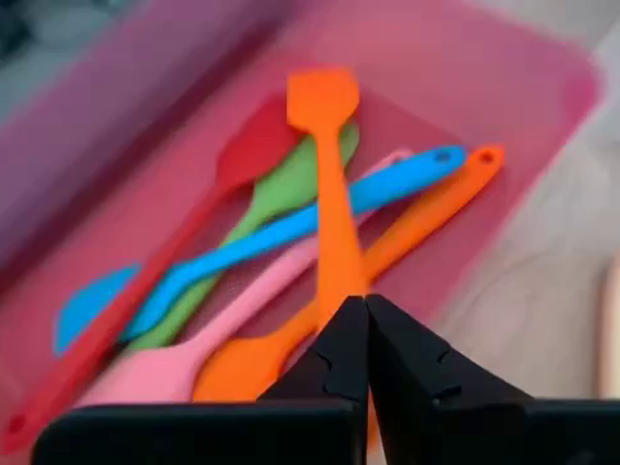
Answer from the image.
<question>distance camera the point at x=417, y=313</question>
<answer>7.2 inches</answer>
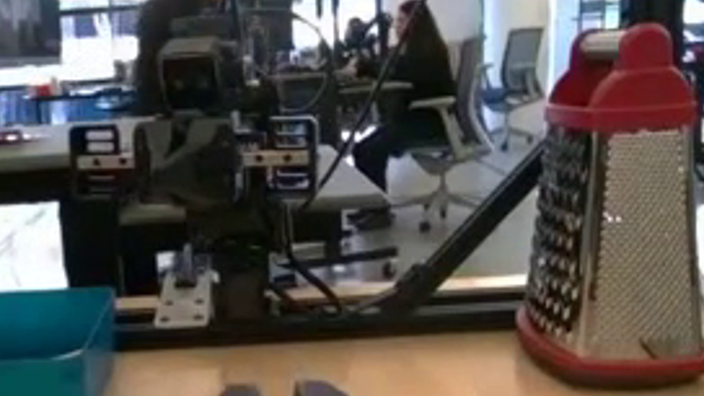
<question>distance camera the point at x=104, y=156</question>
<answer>23.6 inches</answer>
